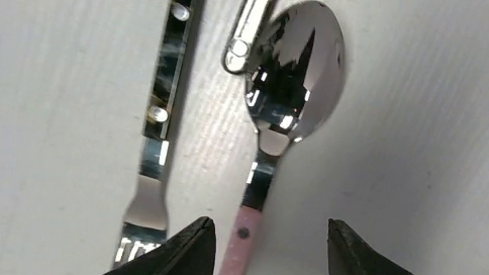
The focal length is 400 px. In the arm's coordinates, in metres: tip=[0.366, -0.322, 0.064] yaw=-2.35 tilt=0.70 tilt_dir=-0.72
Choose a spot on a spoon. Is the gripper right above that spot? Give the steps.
Spoon: pixel (295, 65)
Spot straight below the gripper: (280, 196)
Offset right in the image ≈ 0.009 m
Offset up in the image ≈ 0.061 m
Image right, in the arm's axes = (cos(yaw), sin(yaw)) = (cos(-2.35), sin(-2.35)) = (-0.703, -0.711)
Image up, in the arm's axes = (-sin(yaw), cos(yaw)) = (0.711, -0.703)
Move = offset right × image right + offset up × image up = 0.009 × (-0.703, -0.711) + 0.061 × (0.711, -0.703) = (0.037, -0.049) m
New position = tip + move = (0.366, -0.322) + (0.037, -0.049) = (0.403, -0.371) m
Length of the move = √(0.037² + (-0.049)²) = 0.061 m
Lined up (within 0.02 m)? 0.061 ≥ 0.02, so no
